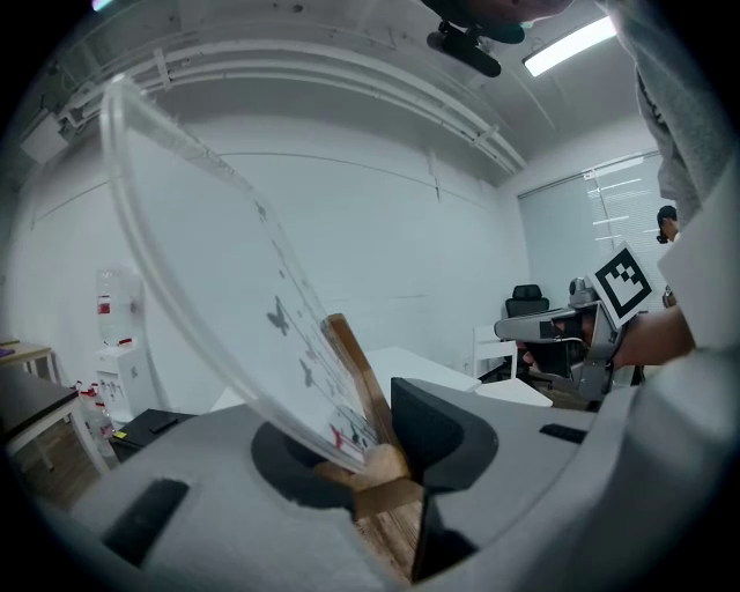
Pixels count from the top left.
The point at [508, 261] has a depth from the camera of 2.07 meters.
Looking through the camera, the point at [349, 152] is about 1.23 meters away.
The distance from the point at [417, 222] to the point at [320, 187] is 0.85 meters.
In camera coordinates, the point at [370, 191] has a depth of 1.29 meters.
